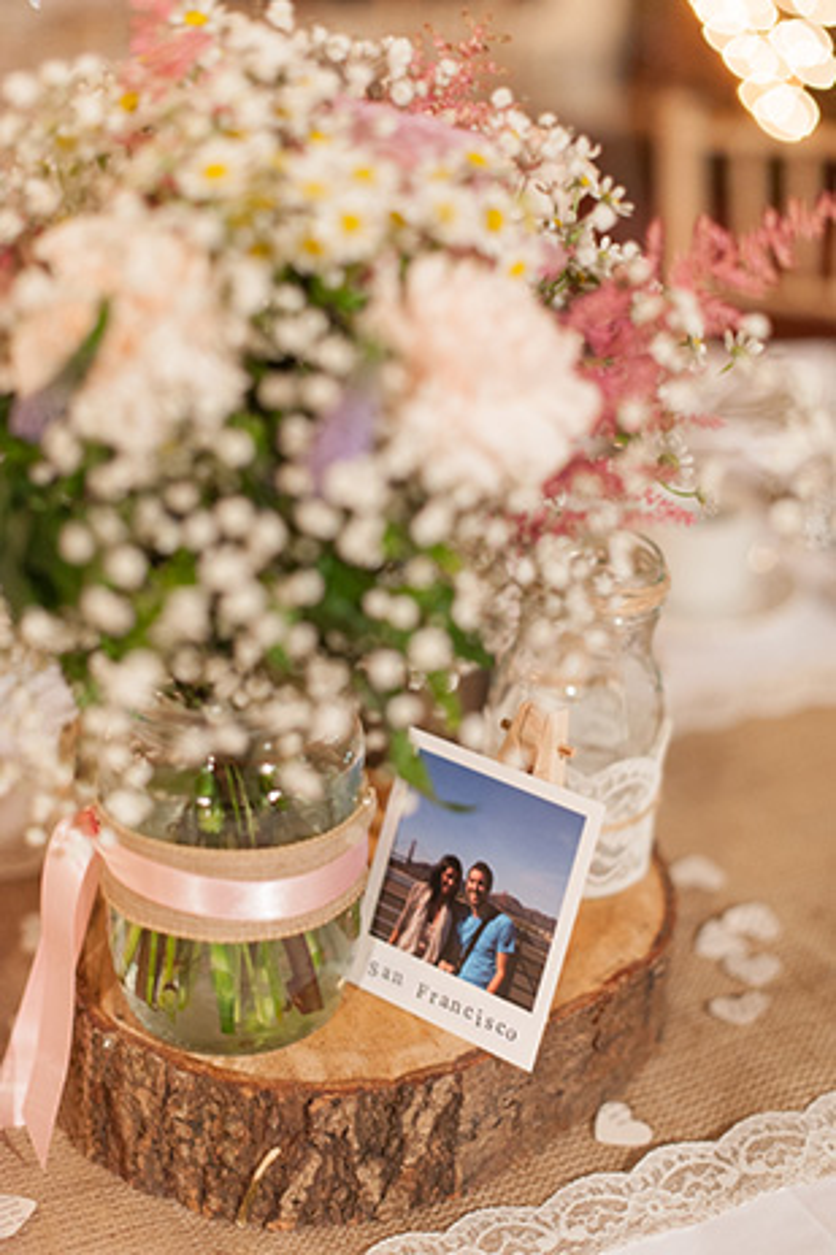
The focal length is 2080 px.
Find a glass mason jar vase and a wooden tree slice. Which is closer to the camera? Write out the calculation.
Glass mason jar vase: pixel (601, 696), depth ≈ 86.4 cm
Wooden tree slice: pixel (361, 1085), depth ≈ 77.3 cm
Compare the depths: 77.3 < 86.4
Closer to the camera: wooden tree slice
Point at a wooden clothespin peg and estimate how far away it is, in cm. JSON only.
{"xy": [537, 742], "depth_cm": 81.1}
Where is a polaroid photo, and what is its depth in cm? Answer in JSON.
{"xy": [477, 899], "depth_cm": 80.1}
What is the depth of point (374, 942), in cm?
81.7
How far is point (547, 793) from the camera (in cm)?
79.3
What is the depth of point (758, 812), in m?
1.029
